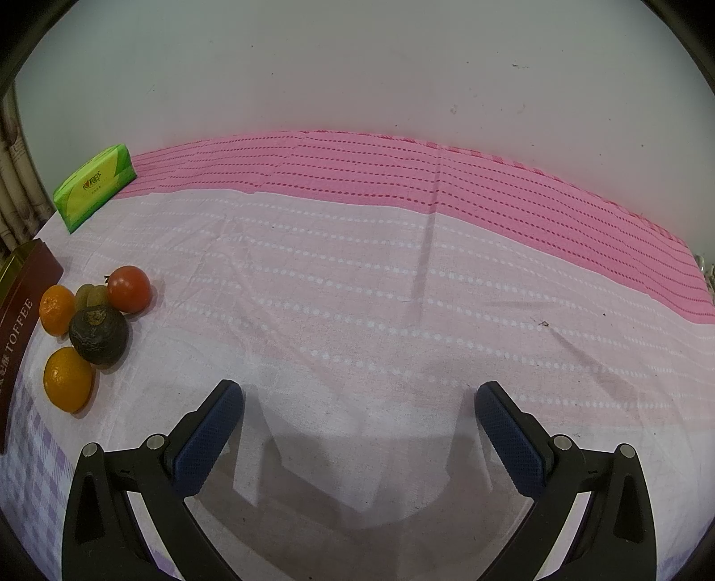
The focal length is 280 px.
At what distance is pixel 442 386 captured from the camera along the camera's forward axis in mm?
114

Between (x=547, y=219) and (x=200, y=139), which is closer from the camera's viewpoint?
(x=547, y=219)

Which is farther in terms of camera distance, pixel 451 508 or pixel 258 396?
pixel 258 396

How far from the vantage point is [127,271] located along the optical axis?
124mm

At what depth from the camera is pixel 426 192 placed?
205 millimetres

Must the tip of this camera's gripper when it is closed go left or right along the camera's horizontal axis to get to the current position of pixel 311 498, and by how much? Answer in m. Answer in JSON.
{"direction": "left", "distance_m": 0.019}

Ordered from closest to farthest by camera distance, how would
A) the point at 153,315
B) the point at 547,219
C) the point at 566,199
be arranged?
the point at 153,315, the point at 547,219, the point at 566,199

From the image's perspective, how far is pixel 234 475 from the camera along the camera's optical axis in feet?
0.293

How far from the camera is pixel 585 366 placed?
11.5cm

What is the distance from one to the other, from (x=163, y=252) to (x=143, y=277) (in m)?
0.045

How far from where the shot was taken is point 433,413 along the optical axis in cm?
10.7

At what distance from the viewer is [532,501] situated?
7.8 cm

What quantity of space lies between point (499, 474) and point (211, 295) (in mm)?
175

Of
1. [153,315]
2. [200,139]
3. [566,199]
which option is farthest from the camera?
[200,139]

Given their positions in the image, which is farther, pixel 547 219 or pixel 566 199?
pixel 566 199

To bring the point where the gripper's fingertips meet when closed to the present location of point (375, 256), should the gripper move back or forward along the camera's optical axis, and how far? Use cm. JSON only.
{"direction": "forward", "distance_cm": 3.3}

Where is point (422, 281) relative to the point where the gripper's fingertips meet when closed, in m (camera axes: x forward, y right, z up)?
(0.021, 0.034, 0.049)

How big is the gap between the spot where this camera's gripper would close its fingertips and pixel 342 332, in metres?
0.024

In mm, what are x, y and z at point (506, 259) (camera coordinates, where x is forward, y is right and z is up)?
(162, 97, 29)

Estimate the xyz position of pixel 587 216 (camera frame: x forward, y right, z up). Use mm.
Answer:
(204, 241, 91)

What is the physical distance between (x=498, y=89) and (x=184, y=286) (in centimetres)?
34.3

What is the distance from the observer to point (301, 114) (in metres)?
0.278

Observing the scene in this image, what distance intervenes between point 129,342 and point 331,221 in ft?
0.517

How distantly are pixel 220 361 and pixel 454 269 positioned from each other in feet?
0.452

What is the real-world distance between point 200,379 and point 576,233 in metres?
0.303

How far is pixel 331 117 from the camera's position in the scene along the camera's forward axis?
276 mm

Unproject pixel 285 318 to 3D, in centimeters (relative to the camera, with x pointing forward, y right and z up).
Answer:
(13.6, -3.7, -0.8)
